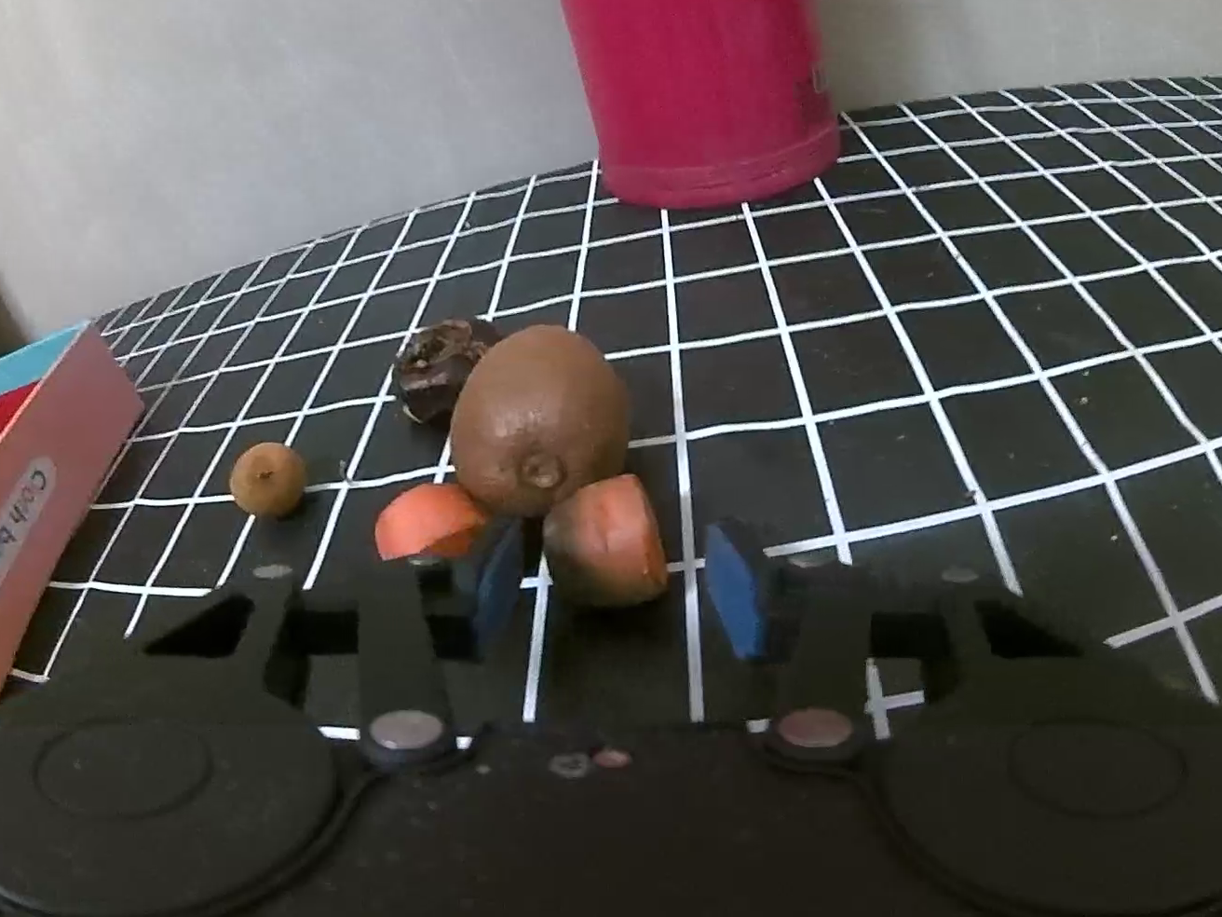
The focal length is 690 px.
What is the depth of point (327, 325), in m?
0.332
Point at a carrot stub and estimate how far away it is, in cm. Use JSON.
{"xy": [607, 543], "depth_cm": 14.9}
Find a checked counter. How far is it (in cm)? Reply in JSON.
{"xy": [1002, 388], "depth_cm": 19.0}
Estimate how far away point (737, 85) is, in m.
0.296
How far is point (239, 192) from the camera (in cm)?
45.5
